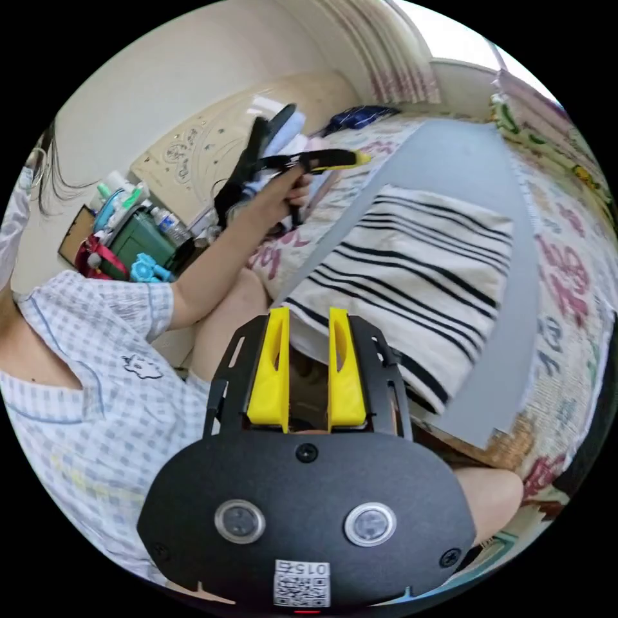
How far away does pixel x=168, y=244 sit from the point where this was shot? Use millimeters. ~1170 mm
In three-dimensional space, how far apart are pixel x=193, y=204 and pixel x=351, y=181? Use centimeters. ~151.4 cm
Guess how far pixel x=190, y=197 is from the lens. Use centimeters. ~130.6 cm
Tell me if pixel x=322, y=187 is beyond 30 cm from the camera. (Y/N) Y
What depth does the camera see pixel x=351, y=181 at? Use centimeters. ~82.6 cm
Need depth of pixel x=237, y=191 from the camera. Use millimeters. ~563 mm
